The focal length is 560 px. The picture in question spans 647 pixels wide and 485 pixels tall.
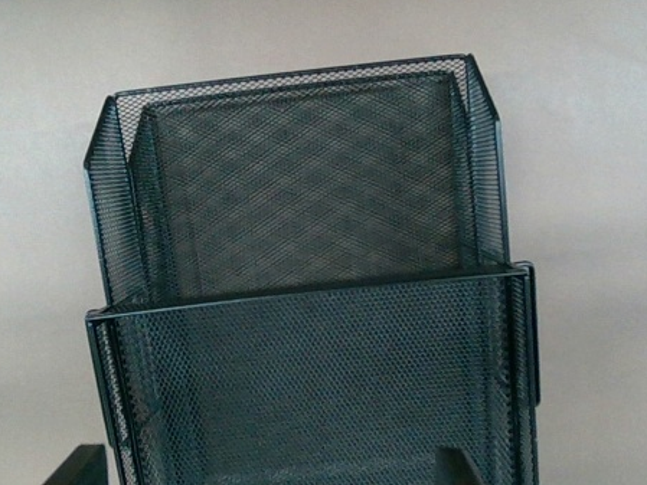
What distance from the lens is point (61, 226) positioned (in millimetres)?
456

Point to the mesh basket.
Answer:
[310, 199]

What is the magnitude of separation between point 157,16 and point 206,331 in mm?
252

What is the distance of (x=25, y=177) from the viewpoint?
451 mm

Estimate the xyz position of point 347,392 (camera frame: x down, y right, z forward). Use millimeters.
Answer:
(124, 20, 459)

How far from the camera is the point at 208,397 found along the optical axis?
458mm

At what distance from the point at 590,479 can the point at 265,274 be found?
0.332 m

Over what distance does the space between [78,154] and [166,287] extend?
129 millimetres

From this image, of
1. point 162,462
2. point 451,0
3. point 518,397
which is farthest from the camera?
point 451,0

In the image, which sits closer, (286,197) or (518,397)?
(518,397)

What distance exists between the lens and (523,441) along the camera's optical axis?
33.2 centimetres

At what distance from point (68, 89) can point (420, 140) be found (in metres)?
0.283

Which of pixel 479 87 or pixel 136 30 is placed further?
pixel 136 30

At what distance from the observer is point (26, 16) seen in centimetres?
43.6

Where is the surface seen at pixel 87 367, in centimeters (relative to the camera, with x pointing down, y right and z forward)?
(10.7, -20.2, 46.9)

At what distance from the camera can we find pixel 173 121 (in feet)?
1.449

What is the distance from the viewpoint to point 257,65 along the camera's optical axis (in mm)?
440

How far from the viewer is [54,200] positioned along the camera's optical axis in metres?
0.453
